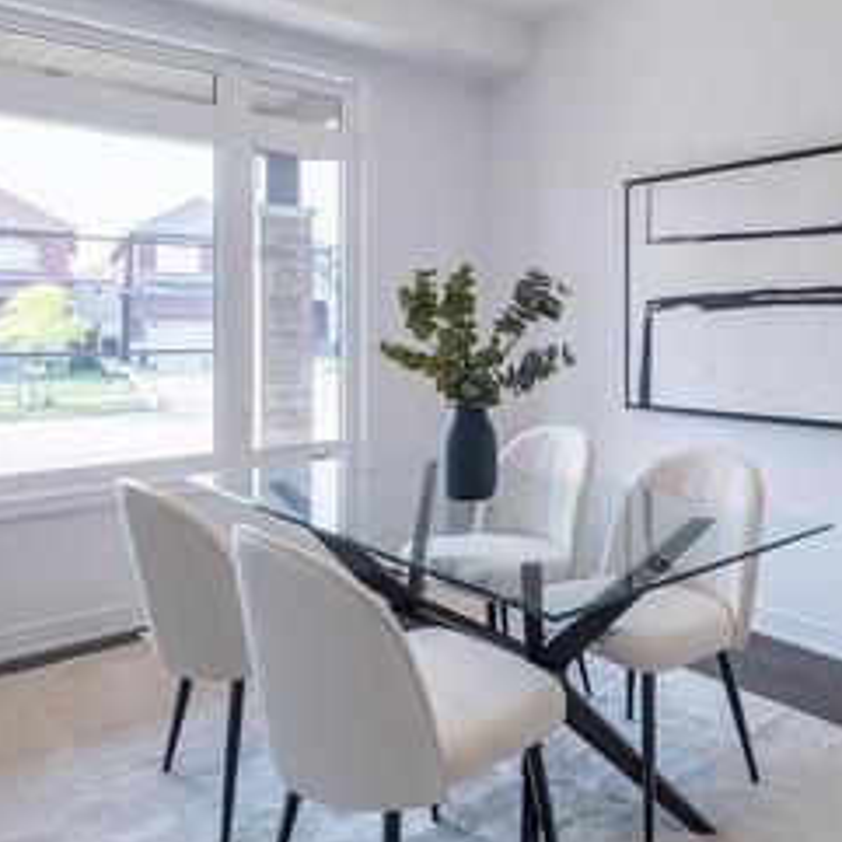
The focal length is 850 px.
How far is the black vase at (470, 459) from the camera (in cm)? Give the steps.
Edge pixels: (470, 403), (470, 503)
True size ≈ 27.0 cm
Apparent size = 503 − 403 = 100 px
Depth = focal length × true size ÷ apparent size = 850 × 27.0 ÷ 100 = 229.5 cm
